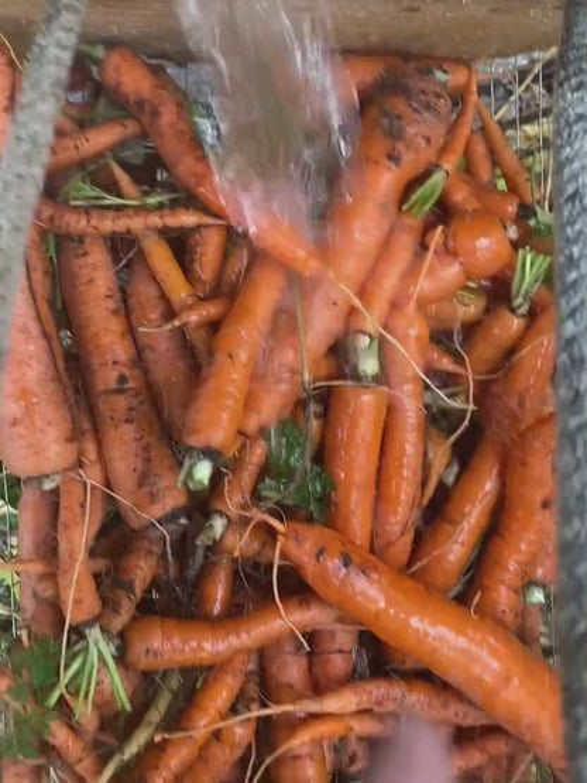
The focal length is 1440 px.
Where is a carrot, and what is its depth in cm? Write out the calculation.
Position in the image: (354, 234)
Endpoints: (253, 432), (431, 79)
Size in the image = sqrt((431 - 253)^2 + (432 - 79)^2) = 395 px
Real size: about 20.0 cm
Depth = focal length * real size / size in the image = 1440 * 20.0 / 395 = 72.9 cm
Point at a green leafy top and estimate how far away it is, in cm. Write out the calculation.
Position in the image: (294, 473)
Endpoints: (274, 426), (316, 521)
Size in the image = sqrt((316 - 274)^2 + (521 - 426)^2) = 104 px
Real size: about 5.3 cm
Depth = focal length * real size / size in the image = 1440 * 5.3 / 104 = 73.4 cm
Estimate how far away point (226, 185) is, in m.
0.73
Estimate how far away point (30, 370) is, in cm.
70.8
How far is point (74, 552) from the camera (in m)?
0.71
